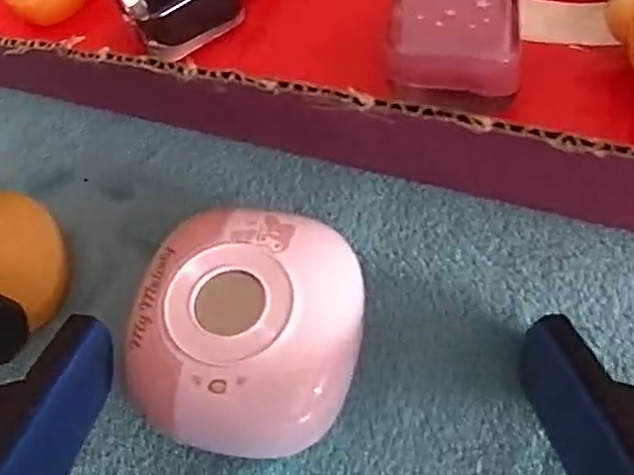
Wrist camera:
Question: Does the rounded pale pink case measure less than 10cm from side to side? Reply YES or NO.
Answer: YES

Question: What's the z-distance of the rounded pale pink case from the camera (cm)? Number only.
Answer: 10.0

